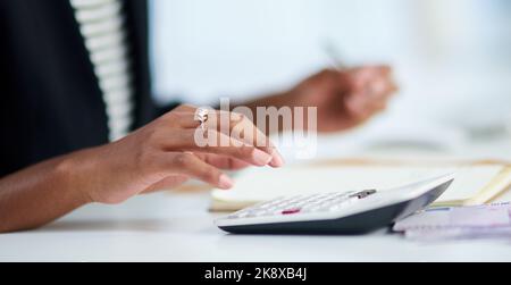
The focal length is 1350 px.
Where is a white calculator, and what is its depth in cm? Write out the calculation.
Pixel: (336, 211)
Edges: (218, 225), (450, 184)
Size in the image = sqrt((450 - 218)**2 + (225 - 184)**2) = 236 px
Actual size ~ 17.0 cm
Depth = focal length * actual size / size in the image = 1350 * 17.0 / 236 = 97.2 cm
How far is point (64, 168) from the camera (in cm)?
107.8
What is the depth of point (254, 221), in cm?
99.8
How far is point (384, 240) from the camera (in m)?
0.966
